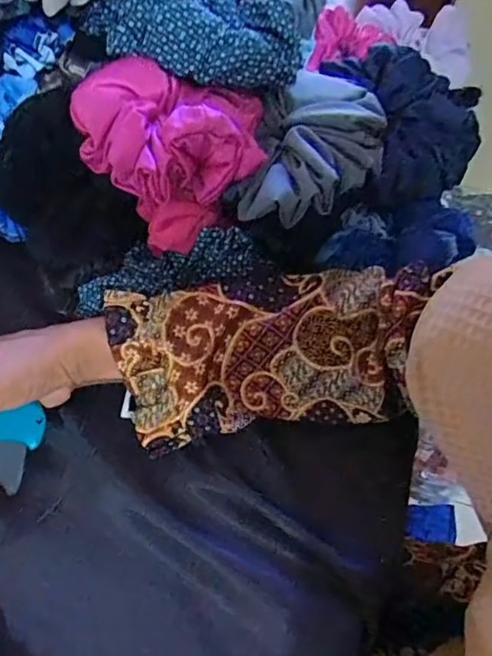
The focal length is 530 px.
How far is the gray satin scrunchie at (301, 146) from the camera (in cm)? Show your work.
Endpoints: (352, 82), (286, 230)
Actual size ≈ 11.3 cm
Size in pixels = sqrt((352 - 286)^2 + (230 - 82)^2) = 162 px
Depth = focal length * actual size / size in pixels = 530 * 11.3 / 162 = 37.0 cm
